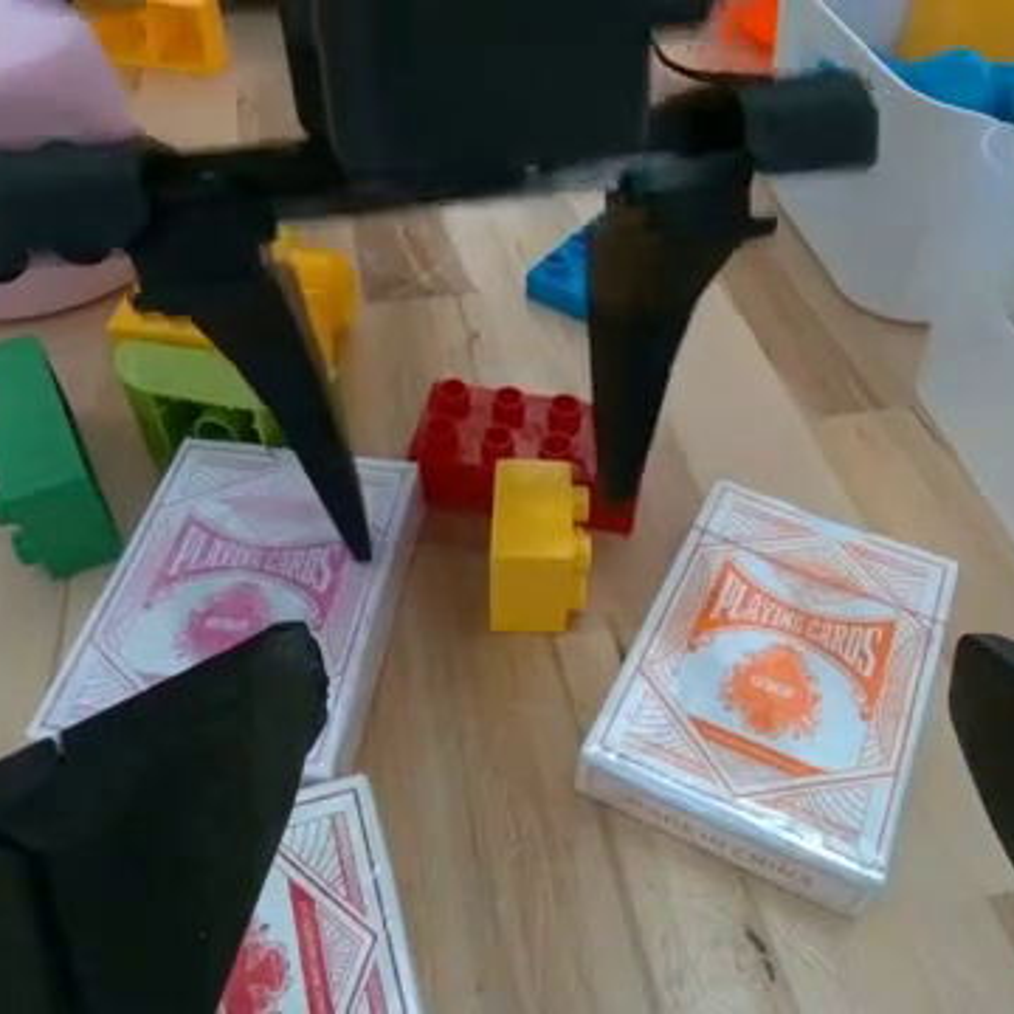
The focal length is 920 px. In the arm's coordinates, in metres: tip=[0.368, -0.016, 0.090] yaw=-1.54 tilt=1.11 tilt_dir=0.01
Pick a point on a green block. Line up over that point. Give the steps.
Green block: pixel (35, 468)
Going straight down, the gripper lands at: (585, 955)
Error right in the picture ≈ -0.134 m
Error up in the picture ≈ 0.099 m
Picture right, in the arm's axes = (cos(yaw), sin(yaw)) = (cos(-1.54), sin(-1.54)) = (0.031, -1.000)
Picture up, in the arm's axes = (-sin(yaw), cos(yaw)) = (1.000, 0.031)
Move = error right × picture right + error up × picture up = -0.134 × (0.031, -1.000) + 0.099 × (1.000, 0.031) = (0.095, 0.137) m
Target = tip + move = (0.368, -0.016) + (0.095, 0.137) = (0.463, 0.121) m
Length of the move = √(0.095² + 0.137²) = 0.167 m
Lined up before the move (within 0.02 m)? 0.167 ≥ 0.02, so no
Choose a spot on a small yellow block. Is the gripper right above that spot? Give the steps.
Small yellow block: pixel (536, 536)
Going straight down, the gripper lands at: (585, 955)
Error right in the picture ≈ -0.011 m
Error up in the picture ≈ 0.083 m
Picture right, in the arm's axes = (cos(yaw), sin(yaw)) = (cos(-1.54), sin(-1.54)) = (0.031, -1.000)
Picture up, in the arm's axes = (-sin(yaw), cos(yaw)) = (1.000, 0.031)
Move = error right × picture right + error up × picture up = -0.011 × (0.031, -1.000) + 0.083 × (1.000, 0.031) = (0.083, 0.014) m
Target = tip + move = (0.368, -0.016) + (0.083, 0.014) = (0.451, -0.002) m
Length of the move = √(0.083² + 0.014²) = 0.084 m
Lined up (within 0.02 m)? 0.084 ≥ 0.02, so no
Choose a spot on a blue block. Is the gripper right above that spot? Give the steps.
Blue block: pixel (561, 271)
Going straight down, the gripper lands at: (585, 955)
Error right in the picture ≈ -0.004 m
Error up in the picture ≈ 0.220 m
Picture right, in the arm's axes = (cos(yaw), sin(yaw)) = (cos(-1.54), sin(-1.54)) = (0.031, -1.000)
Picture up, in the arm's axes = (-sin(yaw), cos(yaw)) = (1.000, 0.031)
Move = error right × picture right + error up × picture up = -0.004 × (0.031, -1.000) + 0.220 × (1.000, 0.031) = (0.220, 0.011) m
Target = tip + move = (0.368, -0.016) + (0.220, 0.011) = (0.588, -0.005) m
Length of the move = √(0.220² + 0.011²) = 0.220 m
Lined up (within 0.02 m)? 0.220 ≥ 0.02, so no
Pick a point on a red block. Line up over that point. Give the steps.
Red block: pixel (485, 423)
Going straight down, the gripper lands at: (585, 955)
Error right in the picture ≈ -0.026 m
Error up in the picture ≈ 0.135 m
Picture right, in the arm's axes = (cos(yaw), sin(yaw)) = (cos(-1.54), sin(-1.54)) = (0.031, -1.000)
Picture up, in the arm's axes = (-sin(yaw), cos(yaw)) = (1.000, 0.031)
Move = error right × picture right + error up × picture up = -0.026 × (0.031, -1.000) + 0.135 × (1.000, 0.031) = (0.134, 0.030) m
Target = tip + move = (0.368, -0.016) + (0.134, 0.030) = (0.502, 0.014) m
Length of the move = √(0.134² + 0.030²) = 0.137 m
Lined up before the move (within 0.02 m)? 0.137 ≥ 0.02, so no
